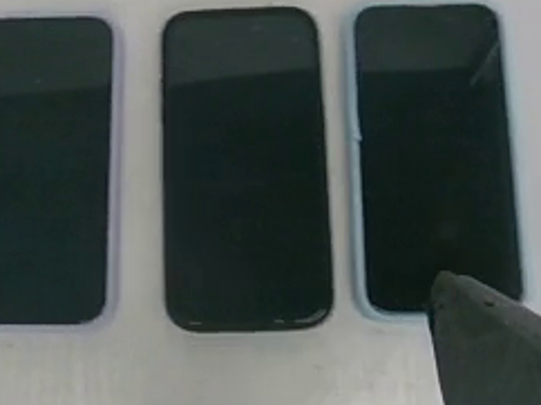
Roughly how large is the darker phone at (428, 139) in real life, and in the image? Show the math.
Real size ≈ 12.5 cm
Edges: (417, 6), (440, 269)
Size in the image = √((440 - 417)² + (269 - 6)²) = 264 px
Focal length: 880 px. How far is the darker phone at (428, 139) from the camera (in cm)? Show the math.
Depth = focal length × real size / size in the image = 880 × 12.5 / 264 = 41.7 cm
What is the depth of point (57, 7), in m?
0.432
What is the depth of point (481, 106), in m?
0.399
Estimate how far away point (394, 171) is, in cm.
39.4
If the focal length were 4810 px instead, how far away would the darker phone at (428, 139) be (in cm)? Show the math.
Depth = focal length × real size / size in the image = 4810 × 12.5 / 264 = 227.7 cm
